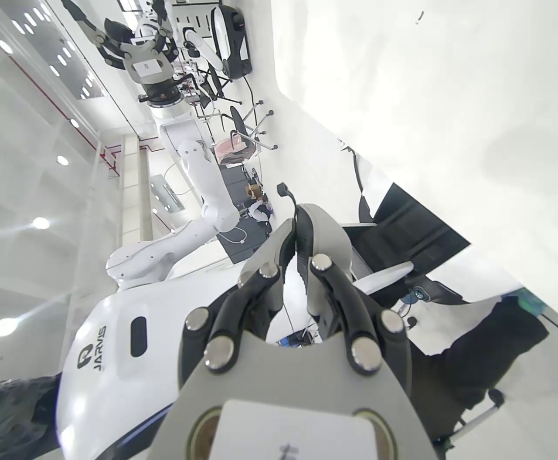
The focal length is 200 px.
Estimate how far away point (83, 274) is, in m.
4.07
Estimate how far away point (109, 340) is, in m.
0.33
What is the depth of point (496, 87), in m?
0.20
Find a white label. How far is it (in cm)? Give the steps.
Pixel: (250, 430)
Edge pixels: (217, 429), (373, 429)
Size in the image = 373 - 217 = 156 px
True size ~ 3.6 cm
Depth = focal length * true size / size in the image = 200 * 3.6 / 156 = 4.6 cm
